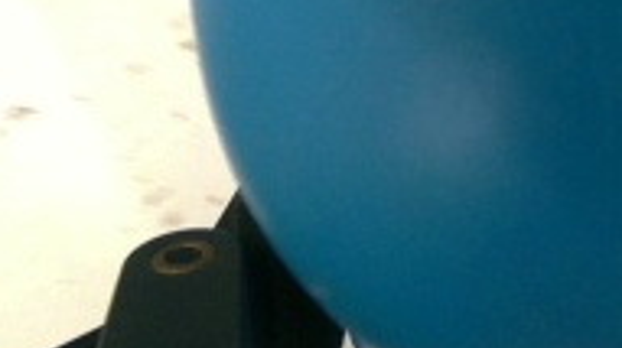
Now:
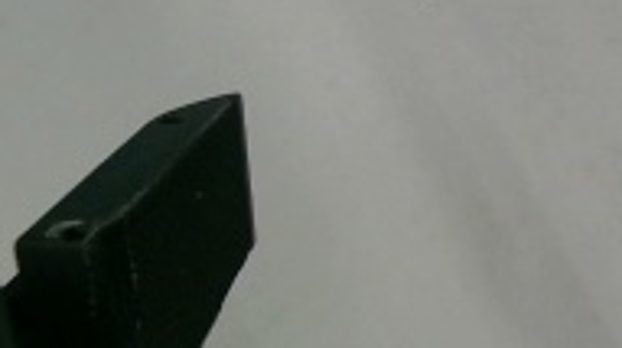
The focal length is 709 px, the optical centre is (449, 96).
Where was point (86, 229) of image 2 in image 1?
on the gripper
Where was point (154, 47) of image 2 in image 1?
out of view
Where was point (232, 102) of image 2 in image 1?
on the gripper
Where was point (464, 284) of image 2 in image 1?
out of view
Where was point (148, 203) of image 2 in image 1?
on the gripper
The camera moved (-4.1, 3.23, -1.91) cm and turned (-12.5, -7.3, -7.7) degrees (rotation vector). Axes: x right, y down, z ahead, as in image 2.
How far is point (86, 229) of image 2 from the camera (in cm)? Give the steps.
Same point in image 1: it moves with the camera, so can't triangulate
Estimated depth ~ 6.6 cm
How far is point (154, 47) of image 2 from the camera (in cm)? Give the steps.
Same point in image 1: out of view, so can't triangulate
Estimated depth ~ 26.3 cm
